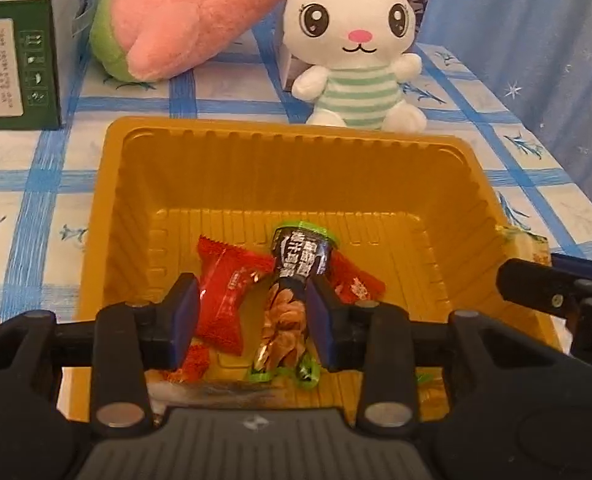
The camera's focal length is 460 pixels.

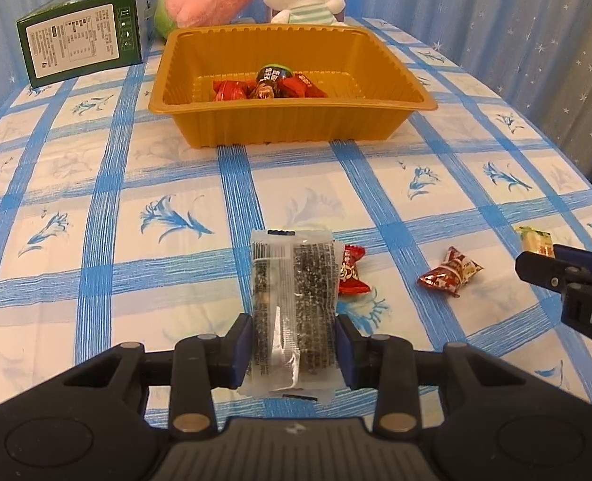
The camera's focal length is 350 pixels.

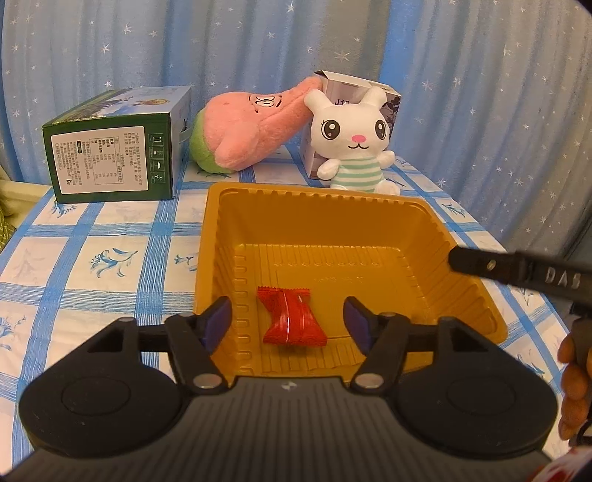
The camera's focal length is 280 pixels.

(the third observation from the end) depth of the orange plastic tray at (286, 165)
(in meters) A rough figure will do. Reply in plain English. Seen from the camera, the orange plastic tray at (286, 165) lies at a depth of 0.33 m.
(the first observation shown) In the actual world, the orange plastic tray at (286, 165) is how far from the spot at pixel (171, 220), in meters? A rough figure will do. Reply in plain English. From the orange plastic tray at (286, 165) to the spot at pixel (171, 220) it is 0.09 m.
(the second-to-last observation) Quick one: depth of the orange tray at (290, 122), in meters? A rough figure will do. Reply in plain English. The z-distance from the camera to the orange tray at (290, 122) is 0.32 m.
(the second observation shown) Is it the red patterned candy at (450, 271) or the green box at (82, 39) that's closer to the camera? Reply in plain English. The red patterned candy at (450, 271) and the green box at (82, 39) differ in depth, and the closer of them is the red patterned candy.
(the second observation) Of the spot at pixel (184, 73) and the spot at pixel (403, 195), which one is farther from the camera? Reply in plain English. Of the pair the spot at pixel (403, 195) and the spot at pixel (184, 73), the one farther out is the spot at pixel (184, 73).
